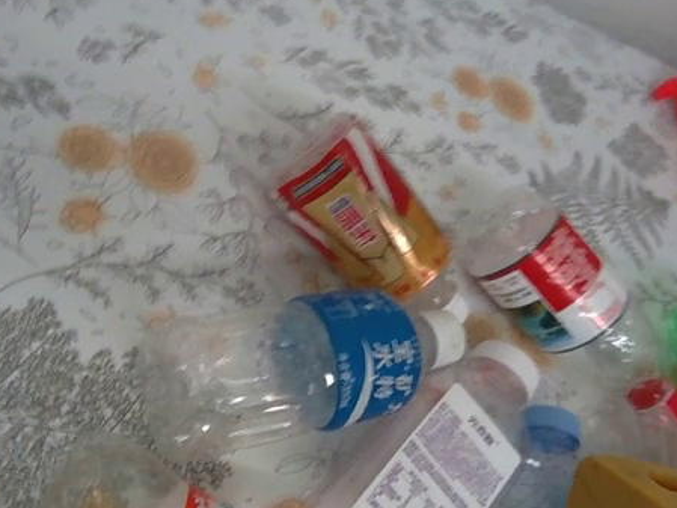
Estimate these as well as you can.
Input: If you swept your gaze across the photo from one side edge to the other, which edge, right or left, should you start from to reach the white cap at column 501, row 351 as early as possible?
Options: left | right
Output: right
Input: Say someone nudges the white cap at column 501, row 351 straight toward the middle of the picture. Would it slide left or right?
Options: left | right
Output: left
